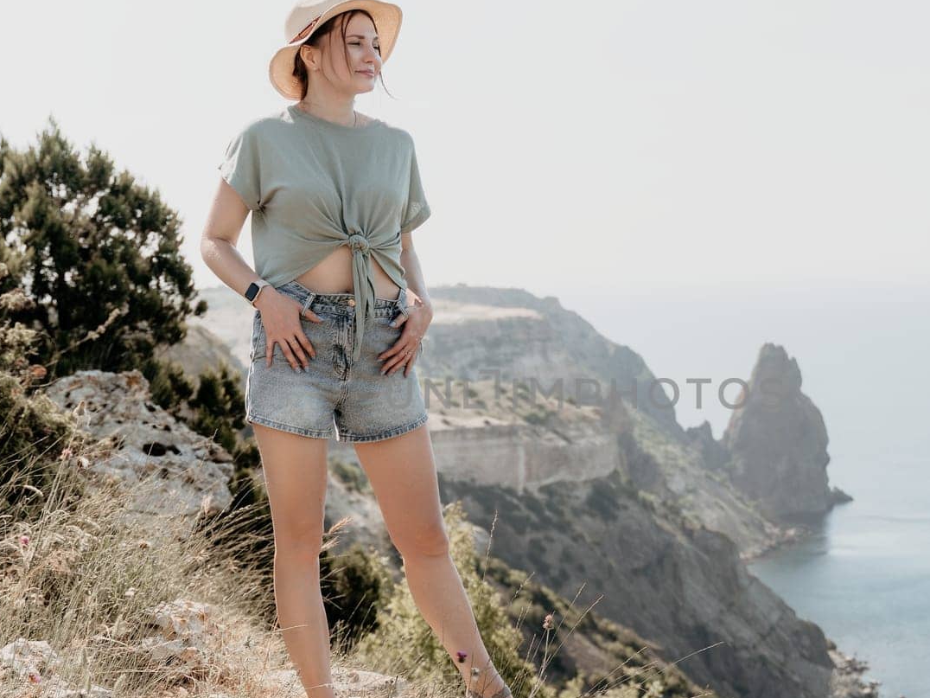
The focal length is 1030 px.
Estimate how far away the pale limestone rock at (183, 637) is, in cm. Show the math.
Edges: (199, 601), (175, 671)
True size ≈ 23.9 cm
Size in pixels = sqrt((199 - 175)^2 + (671 - 601)^2) = 74 px
Distance = focal length * true size / size in pixels = 1030 * 23.9 / 74 = 332.7 cm
